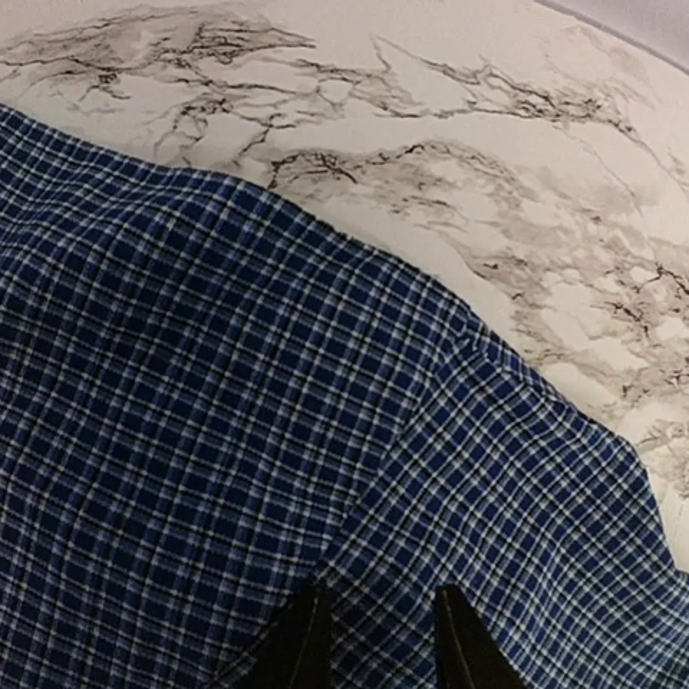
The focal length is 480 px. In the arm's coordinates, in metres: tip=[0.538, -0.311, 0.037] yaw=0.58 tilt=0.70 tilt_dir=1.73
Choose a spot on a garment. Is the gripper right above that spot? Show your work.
Garment: pixel (194, 405)
Where the gripper would land: (369, 593)
Gap right in the image ≈ -0.039 m
Gap up in the image ≈ 0.044 m
Image right, in the arm's axes = (cos(yaw), sin(yaw)) = (cos(0.58), sin(0.58)) = (0.836, 0.548)
Image up, in the arm's axes = (-sin(yaw), cos(yaw)) = (-0.548, 0.836)
Move = gap right × image right + gap up × image up = -0.039 × (0.836, 0.548) + 0.044 × (-0.548, 0.836) = (-0.057, 0.015) m
New position = tip + move = (0.538, -0.311) + (-0.057, 0.015) = (0.481, -0.296) m
Length of the move = √((-0.057)² + 0.015²) = 0.059 m
Lined up (within 0.02 m)? 0.059 ≥ 0.02, so no
